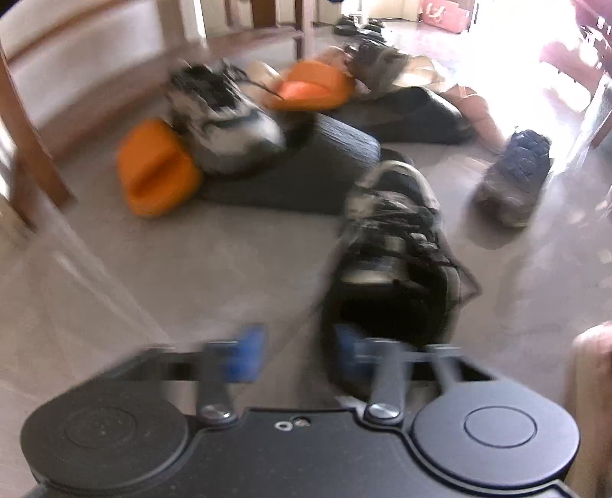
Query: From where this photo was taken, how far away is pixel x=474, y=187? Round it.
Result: It's about 0.36 m away.
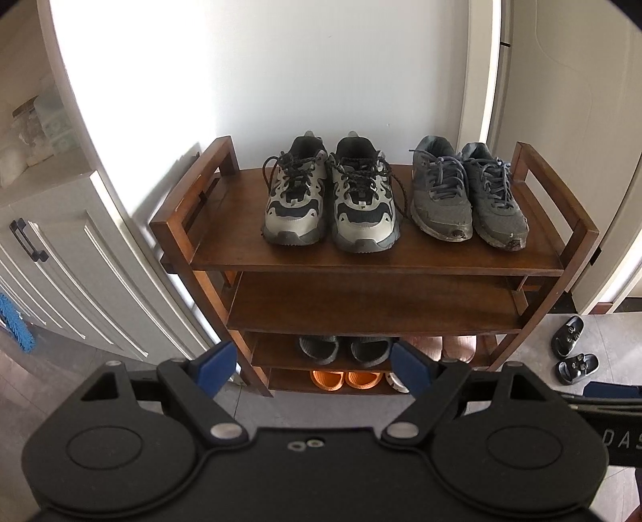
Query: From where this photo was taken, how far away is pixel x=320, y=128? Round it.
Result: It's about 0.66 m away.
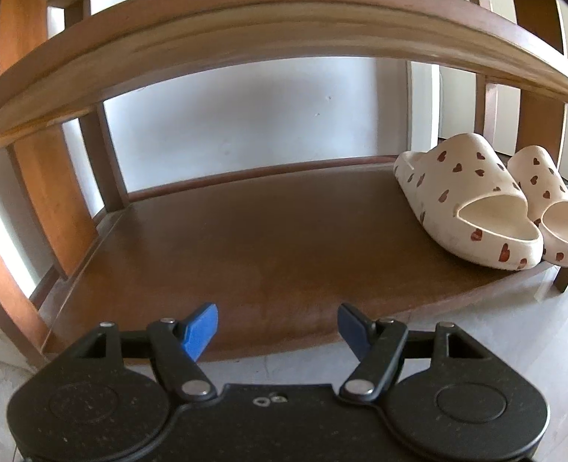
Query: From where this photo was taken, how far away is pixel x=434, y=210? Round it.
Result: It's about 0.23 m away.
